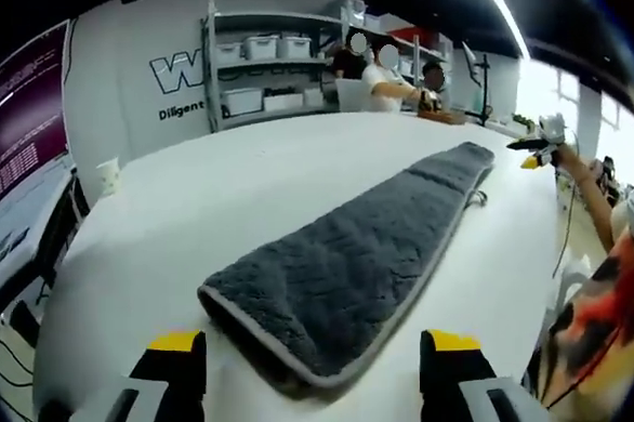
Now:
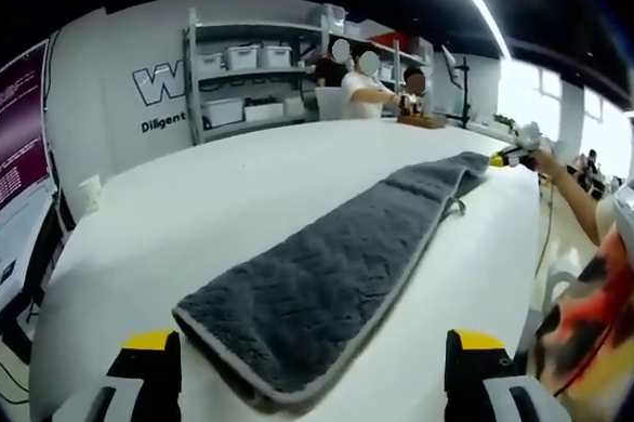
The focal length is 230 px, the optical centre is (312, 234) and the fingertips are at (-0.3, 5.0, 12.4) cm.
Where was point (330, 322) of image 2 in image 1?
[365, 302]
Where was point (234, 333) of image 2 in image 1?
[269, 311]
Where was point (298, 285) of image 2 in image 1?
[329, 265]
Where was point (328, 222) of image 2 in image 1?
[356, 206]
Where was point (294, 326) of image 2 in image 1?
[328, 306]
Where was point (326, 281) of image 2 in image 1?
[359, 262]
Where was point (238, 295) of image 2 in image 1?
[270, 273]
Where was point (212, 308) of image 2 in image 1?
[244, 286]
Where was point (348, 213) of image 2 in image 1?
[376, 198]
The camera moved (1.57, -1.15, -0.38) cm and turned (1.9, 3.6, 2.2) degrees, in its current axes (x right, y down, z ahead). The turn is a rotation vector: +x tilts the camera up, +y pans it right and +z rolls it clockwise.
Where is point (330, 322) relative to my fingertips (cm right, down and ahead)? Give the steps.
Same point in image 1: (365, 302)
Lens distortion: too large to triangulate
Depth by eye ~ 14.8 cm
Right of the camera ~ 1.3 cm
Down from the camera ~ 6.0 cm
Offset = (right, down, depth) - fingertips = (1.3, 6.0, 14.8) - (-0.3, 5.0, 12.4) = (1.6, 1.0, 2.4) cm
Between the fingers? no
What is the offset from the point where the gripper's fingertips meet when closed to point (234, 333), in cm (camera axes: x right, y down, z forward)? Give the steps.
Same point in image 1: (269, 311)
Lens distortion: too large to triangulate
Depth by eye ~ 13.3 cm
Right of the camera ~ -5.0 cm
Down from the camera ~ 6.5 cm
Offset = (right, down, depth) - fingertips = (-5.0, 6.5, 13.3) - (-0.3, 5.0, 12.4) = (-4.7, 1.5, 0.9) cm
Between the fingers? maybe
